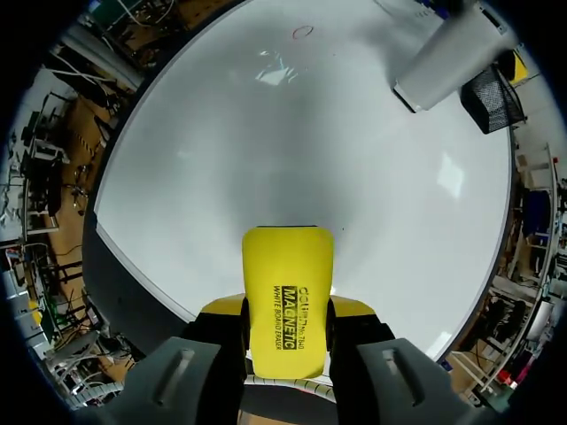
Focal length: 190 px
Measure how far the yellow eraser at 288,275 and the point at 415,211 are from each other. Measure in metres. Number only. 0.148
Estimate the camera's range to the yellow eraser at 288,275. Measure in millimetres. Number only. 87
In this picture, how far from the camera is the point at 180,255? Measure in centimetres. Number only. 16.4
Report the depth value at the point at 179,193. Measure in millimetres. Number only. 162
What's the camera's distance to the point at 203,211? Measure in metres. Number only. 0.162
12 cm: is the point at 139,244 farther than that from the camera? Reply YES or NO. YES
